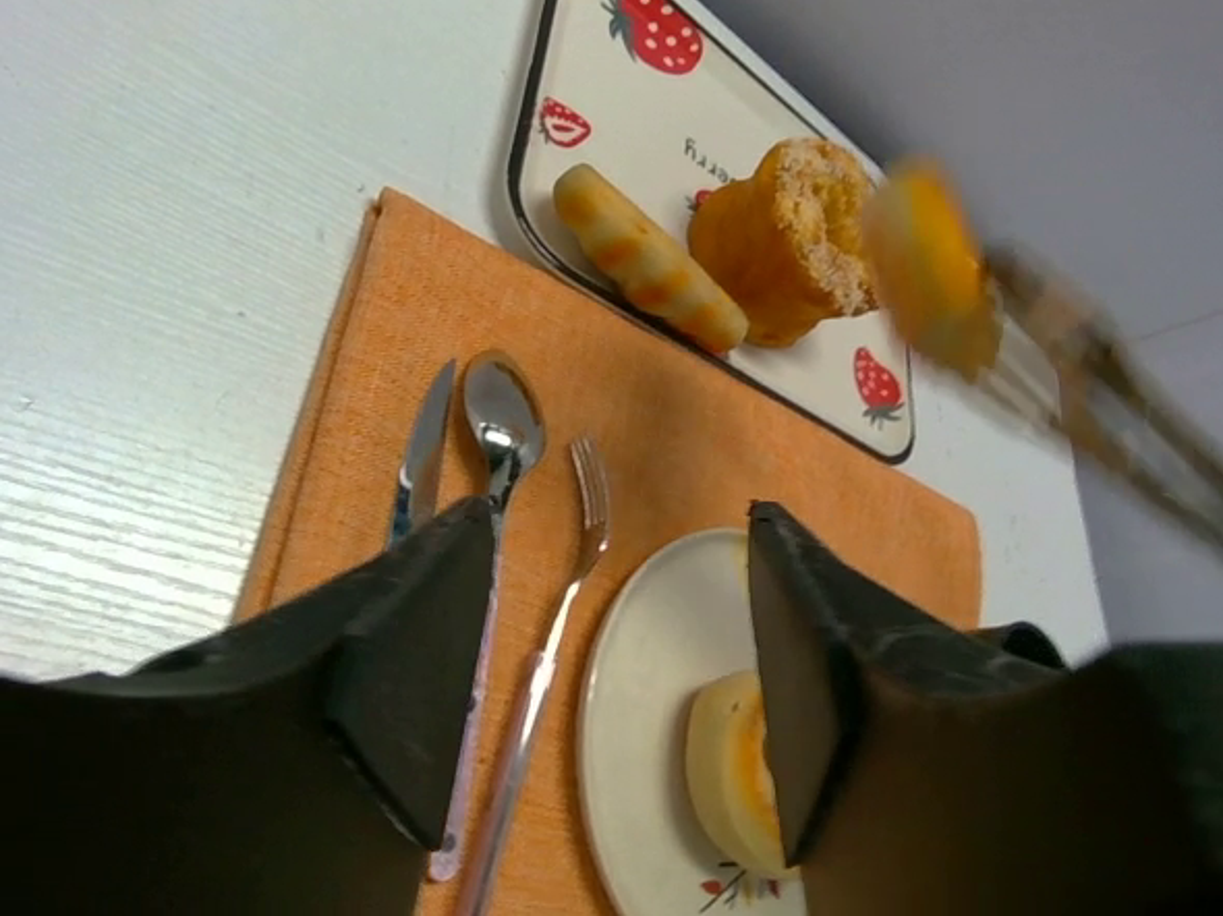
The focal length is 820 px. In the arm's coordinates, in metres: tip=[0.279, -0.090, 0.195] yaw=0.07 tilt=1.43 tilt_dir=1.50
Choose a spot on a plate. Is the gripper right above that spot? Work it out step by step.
Plate: at (674, 631)
Going straight down, the gripper lands at: (256, 661)
Offset right in the picture ≈ 0.178 m
Offset up in the picture ≈ 0.040 m
Picture right, in the arm's axes = (cos(yaw), sin(yaw)) = (cos(0.07), sin(0.07)) = (0.998, 0.070)
Picture up, in the arm's axes = (-sin(yaw), cos(yaw)) = (-0.070, 0.998)
Move = offset right × picture right + offset up × picture up = 0.178 × (0.998, 0.070) + 0.040 × (-0.070, 0.998) = (0.175, 0.052) m
Goal = tip + move = (0.279, -0.090) + (0.175, 0.052) = (0.454, -0.038) m
Distance to move = √(0.175² + 0.052²) = 0.183 m
Lined up (within 0.02 m)? 0.183 ≥ 0.02, so no
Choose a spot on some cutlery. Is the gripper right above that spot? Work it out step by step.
Cutlery: at (508, 776)
Going straight down, the gripper lands at: (256, 661)
Offset right in the picture ≈ 0.095 m
Offset up in the picture ≈ -0.028 m
Picture right, in the arm's axes = (cos(yaw), sin(yaw)) = (cos(0.07), sin(0.07)) = (0.998, 0.070)
Picture up, in the arm's axes = (-sin(yaw), cos(yaw)) = (-0.070, 0.998)
Move = offset right × picture right + offset up × picture up = 0.095 × (0.998, 0.070) + (-0.028) × (-0.070, 0.998) = (0.097, -0.021) m
Goal = tip + move = (0.279, -0.090) + (0.097, -0.021) = (0.376, -0.111) m
Distance to move = √(0.097² + (-0.021)²) = 0.099 m
Lined up (within 0.02 m)? 0.099 ≥ 0.02, so no
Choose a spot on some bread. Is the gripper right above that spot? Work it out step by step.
Bread: at (624, 243)
Going straight down, the gripper lands at: (256, 661)
Offset right in the picture ≈ 0.110 m
Offset up in the picture ≈ 0.210 m
Picture right, in the arm's axes = (cos(yaw), sin(yaw)) = (cos(0.07), sin(0.07)) = (0.998, 0.070)
Picture up, in the arm's axes = (-sin(yaw), cos(yaw)) = (-0.070, 0.998)
Move = offset right × picture right + offset up × picture up = 0.110 × (0.998, 0.070) + 0.210 × (-0.070, 0.998) = (0.095, 0.217) m
Goal = tip + move = (0.279, -0.090) + (0.095, 0.217) = (0.374, 0.127) m
Distance to move = √(0.095² + 0.217²) = 0.237 m
Lined up (within 0.02 m)? 0.237 ≥ 0.02, so no
